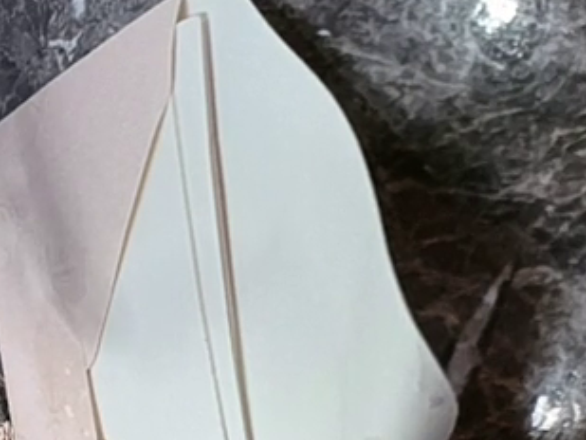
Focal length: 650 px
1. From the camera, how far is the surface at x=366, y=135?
0.095 meters
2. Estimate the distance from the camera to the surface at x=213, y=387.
0.117 meters
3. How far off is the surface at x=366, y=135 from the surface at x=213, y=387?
0.055 meters
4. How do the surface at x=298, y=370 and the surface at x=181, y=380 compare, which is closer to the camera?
the surface at x=298, y=370
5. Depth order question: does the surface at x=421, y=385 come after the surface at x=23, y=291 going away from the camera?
nope
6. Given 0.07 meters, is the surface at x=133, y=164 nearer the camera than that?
nope
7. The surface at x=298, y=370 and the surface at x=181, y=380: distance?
0.033 meters
